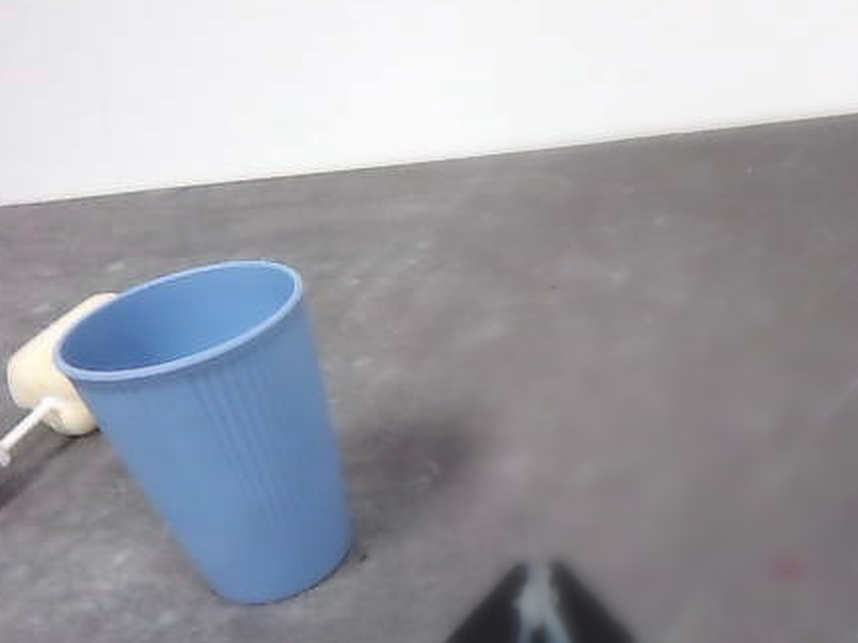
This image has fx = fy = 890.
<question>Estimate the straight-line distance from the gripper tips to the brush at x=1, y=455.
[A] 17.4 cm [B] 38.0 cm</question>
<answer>[B] 38.0 cm</answer>
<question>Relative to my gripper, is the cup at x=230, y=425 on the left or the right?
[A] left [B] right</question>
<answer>[A] left</answer>
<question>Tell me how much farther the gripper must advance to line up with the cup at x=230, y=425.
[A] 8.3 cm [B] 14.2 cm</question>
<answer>[B] 14.2 cm</answer>
